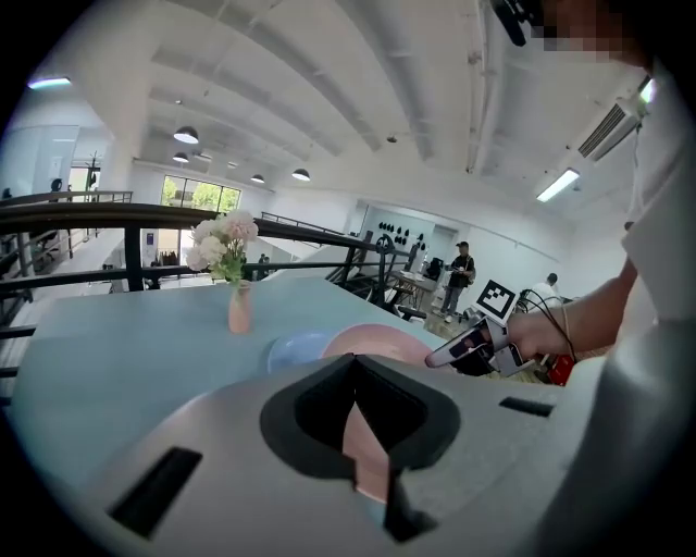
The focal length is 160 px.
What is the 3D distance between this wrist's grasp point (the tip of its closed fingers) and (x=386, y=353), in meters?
0.190

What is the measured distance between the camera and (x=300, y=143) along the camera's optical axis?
4.423m

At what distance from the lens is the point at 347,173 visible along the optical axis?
4.800 meters

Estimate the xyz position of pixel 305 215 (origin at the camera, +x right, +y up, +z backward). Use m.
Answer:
(-1.718, 2.174, -5.820)

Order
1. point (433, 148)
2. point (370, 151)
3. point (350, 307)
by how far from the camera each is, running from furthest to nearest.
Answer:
point (370, 151)
point (433, 148)
point (350, 307)

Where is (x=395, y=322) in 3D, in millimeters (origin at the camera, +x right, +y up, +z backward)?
(199, -219, -706)

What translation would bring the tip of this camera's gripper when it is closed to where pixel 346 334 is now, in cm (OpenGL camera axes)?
(-1.5, -3.6, -12.2)

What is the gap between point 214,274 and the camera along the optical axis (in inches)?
9.56

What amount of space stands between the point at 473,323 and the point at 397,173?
16.131ft

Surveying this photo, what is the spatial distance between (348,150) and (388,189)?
7.027ft

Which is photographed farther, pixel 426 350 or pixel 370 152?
pixel 370 152

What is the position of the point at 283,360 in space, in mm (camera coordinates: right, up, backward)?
(-146, -187, -314)

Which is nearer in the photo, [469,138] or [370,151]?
[469,138]

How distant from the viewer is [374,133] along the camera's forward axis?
342.5 centimetres

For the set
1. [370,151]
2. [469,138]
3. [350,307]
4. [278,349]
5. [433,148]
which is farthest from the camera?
[370,151]

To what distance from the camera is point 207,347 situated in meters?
0.279

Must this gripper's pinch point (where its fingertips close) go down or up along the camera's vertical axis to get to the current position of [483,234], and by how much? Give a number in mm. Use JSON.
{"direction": "up", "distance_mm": 990}

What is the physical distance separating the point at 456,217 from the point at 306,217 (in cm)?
487.3

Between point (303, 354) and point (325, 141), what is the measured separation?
578.3 centimetres

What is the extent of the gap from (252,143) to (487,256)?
25.953 feet

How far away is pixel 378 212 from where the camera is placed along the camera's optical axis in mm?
5924

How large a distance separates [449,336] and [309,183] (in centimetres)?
635.4

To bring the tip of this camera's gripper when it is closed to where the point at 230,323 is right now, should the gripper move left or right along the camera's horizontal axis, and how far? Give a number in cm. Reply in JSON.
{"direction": "left", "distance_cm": 32.0}

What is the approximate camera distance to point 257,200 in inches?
253.15

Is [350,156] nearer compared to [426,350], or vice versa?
[426,350]

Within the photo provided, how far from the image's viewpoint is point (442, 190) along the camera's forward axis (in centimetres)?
354.2

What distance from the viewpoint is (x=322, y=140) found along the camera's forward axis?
412.4 centimetres
